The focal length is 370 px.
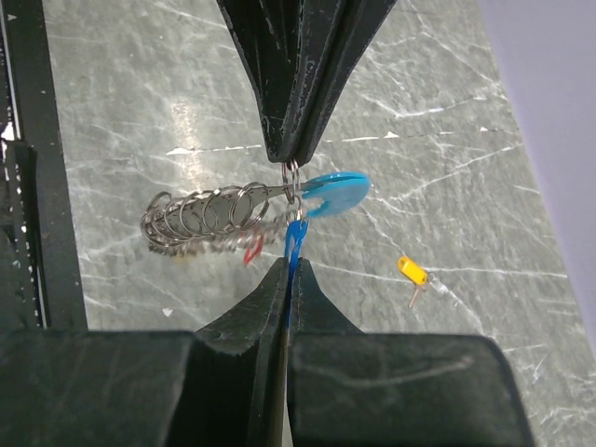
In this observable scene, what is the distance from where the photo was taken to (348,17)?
0.372 ft

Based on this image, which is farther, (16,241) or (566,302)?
(566,302)

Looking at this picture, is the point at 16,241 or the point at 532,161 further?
the point at 532,161

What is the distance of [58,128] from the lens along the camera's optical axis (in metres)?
0.382

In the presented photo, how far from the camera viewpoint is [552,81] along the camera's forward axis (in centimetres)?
60.8

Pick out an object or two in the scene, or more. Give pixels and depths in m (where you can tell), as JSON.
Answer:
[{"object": "orange key", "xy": [413, 271], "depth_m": 0.500}, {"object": "red key", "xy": [250, 250]}, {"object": "keyring", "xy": [200, 220]}, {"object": "blue key", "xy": [296, 239], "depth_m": 0.143}]

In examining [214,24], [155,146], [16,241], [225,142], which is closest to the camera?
[16,241]

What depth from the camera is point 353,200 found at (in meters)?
0.206

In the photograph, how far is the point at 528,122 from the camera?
0.656 metres

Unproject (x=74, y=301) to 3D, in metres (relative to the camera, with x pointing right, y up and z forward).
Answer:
(-0.224, -0.077, 0.352)

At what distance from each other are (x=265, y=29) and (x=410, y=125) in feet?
1.538

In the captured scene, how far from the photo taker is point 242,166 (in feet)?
1.458

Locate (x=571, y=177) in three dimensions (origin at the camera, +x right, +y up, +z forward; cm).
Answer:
(44.4, 7.4, 60.4)

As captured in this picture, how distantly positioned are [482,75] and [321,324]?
0.714 meters

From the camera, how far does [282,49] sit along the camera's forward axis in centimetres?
12.8

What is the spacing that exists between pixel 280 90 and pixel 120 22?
0.405m

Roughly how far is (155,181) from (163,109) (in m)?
0.088

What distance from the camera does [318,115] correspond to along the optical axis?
0.440 feet
